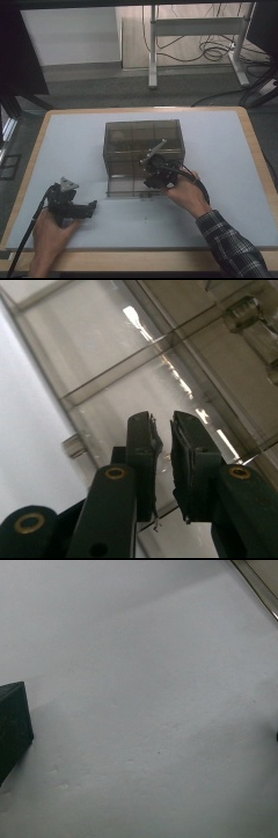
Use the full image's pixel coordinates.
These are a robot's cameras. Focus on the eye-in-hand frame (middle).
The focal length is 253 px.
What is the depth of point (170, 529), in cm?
12.7
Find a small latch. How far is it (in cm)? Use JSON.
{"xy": [74, 446], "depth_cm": 11.8}
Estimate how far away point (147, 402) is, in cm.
14.1
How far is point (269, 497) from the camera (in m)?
0.058
